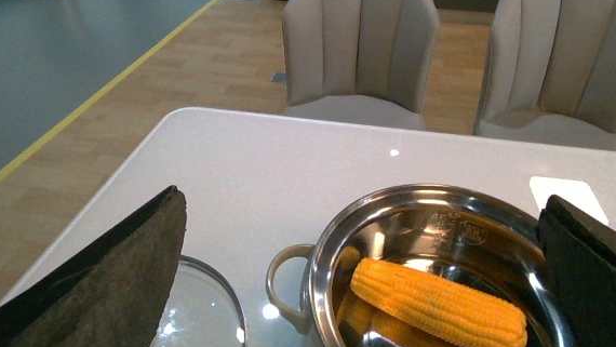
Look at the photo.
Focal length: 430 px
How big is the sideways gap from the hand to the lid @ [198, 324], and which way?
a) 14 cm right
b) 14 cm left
b
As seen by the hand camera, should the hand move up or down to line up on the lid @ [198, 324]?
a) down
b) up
a
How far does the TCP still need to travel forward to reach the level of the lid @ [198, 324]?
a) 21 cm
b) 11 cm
a
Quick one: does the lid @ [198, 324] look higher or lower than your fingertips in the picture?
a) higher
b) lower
b
